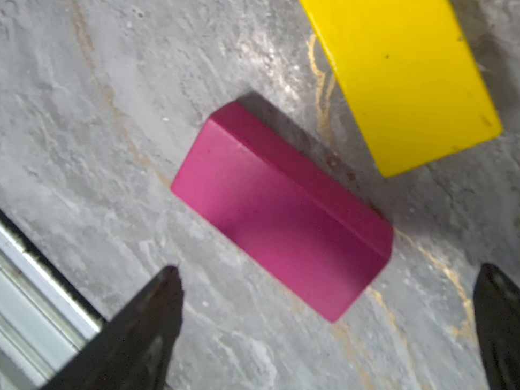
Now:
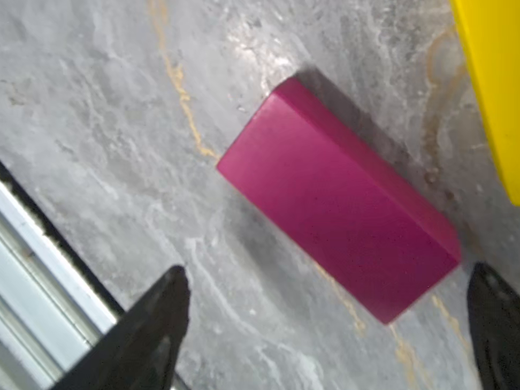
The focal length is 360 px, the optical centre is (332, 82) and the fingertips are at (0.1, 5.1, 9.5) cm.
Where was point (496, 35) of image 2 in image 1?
[338, 25]
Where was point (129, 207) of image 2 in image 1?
[89, 218]
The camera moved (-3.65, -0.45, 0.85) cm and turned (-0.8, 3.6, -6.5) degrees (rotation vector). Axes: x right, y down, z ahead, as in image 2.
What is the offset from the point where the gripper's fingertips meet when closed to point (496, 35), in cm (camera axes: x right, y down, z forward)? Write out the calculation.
Match in image 1: (338, 25)
Lens distortion: small
Without the rotation = (338, 25) rotated by (0.8, -3.6, 6.5) degrees = (322, 20)
Disparity in x = 322 - 496 = -174 px
Pixels from centre = 322 - 332 = -10 px
Depth = (focal length * move right - pixels from centre * move ahead) / disparity = (360 * (-3.65) - (-10) * 0.85) / (-174) = (-1314 - (-8.5)) / (-174) = -1305.5 / (-174) = 7.5 cm
Right of the camera = (x - centre x) * depth / focal length = (496 - 332) * 7.5 / 360 = 3.4 cm
Down from the camera = (y - centre y) * depth / focal length = (35 - 82) * 7.5 / 360 = -1.0 cm
Offset = (right, down, depth) - fingertips = (3.4, -1.0, 7.5) - (0.1, 5.1, 9.5) = (3.3, -6.1, -2.0) cm
Would the fingertips close on that exact spot? no
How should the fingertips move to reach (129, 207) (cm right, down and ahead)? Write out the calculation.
Match in image 1: (89, 218)
Lens distortion: small
Without the rotation = (89, 218) rotated by (0.8, -3.6, 6.5) degrees = (41, 188)
Disparity in x = 41 - 129 = -88 px
Pixels from centre = 41 - 332 = -291 px
Depth = (focal length * move right - pixels from centre * move ahead) / disparity = (360 * (-3.65) - (-291) * 0.85) / (-88) = (-1314 - (-247.35)) / (-88) = -1066.65 / (-88) = 12.1 cm
Right of the camera: about -6.9 cm
Down from the camera: about 3.9 cm
Offset = (right, down, depth) - fingertips = (-6.9, 3.9, 12.1) - (0.1, 5.1, 9.5) = (-7.0, -1.2, 2.6) cm
Would the fingertips close on that exact spot? no
